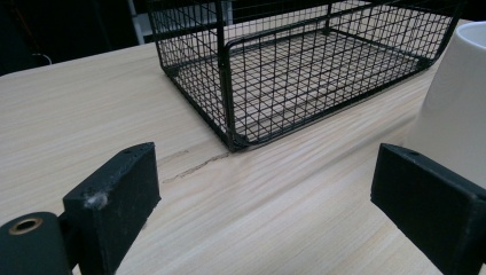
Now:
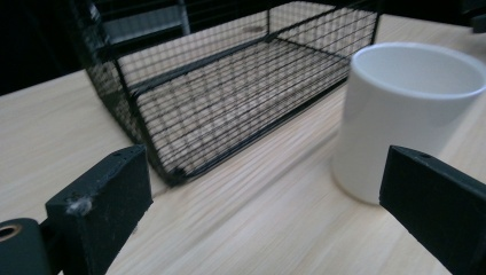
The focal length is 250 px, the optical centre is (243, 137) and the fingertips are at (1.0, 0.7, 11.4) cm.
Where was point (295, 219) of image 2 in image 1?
[362, 197]
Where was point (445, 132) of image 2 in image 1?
out of view
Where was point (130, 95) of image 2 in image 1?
[224, 44]
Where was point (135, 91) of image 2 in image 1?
[230, 40]
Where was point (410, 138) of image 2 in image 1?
out of view
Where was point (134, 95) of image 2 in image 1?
[228, 45]
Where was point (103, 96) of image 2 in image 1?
[166, 66]
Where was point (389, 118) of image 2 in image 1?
out of view
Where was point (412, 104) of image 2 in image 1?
out of view
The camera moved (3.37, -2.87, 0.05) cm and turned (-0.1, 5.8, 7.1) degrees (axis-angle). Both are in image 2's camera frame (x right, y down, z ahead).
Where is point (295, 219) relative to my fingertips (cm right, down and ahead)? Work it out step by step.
In image 1: (362, 197)
Lens distortion: small
With the camera's turn undone = (362, 197) rotated by (0.1, -5.8, -7.1) degrees = (338, 181)
Shift in x = 338 − 295 = 43 px
Pixels from centre = 338 − 243 = 95 px
Depth = (focal length × move right − pixels from centre × move ahead) ÷ shift = (250 × 3.37 − 95 × 0.05) ÷ 43 = (842.5 − 4.75) ÷ 43 = 837.75 ÷ 43 = 19.5 cm
Right of the camera = (x − centre x) × depth ÷ focal length = (295 − 243) × 19.5 ÷ 250 = 4.1 cm
Down from the camera = (y − centre y) × depth ÷ focal length = (219 − 137) × 19.5 ÷ 250 = 6.4 cm
From the fingertips = (right, down, depth) − fingertips = (4.1, 6.4, 19.5) − (1.0, 0.7, 11.4) = (3.1, 5.7, 8.1) cm
Would closing now pinch that exact spot? no
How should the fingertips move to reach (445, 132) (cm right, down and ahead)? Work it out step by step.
In image 1: out of view, so can't triangulate
Depth by eye ≈ 13.8 cm
Right of the camera ≈ 11.3 cm
Down from the camera ≈ -0.3 cm
From the fingertips = (right, down, depth) − fingertips = (11.3, -0.3, 13.8) − (1.0, 0.7, 11.4) = (10.3, -1.0, 2.4) cm
Would closing now pinch that exact spot? no
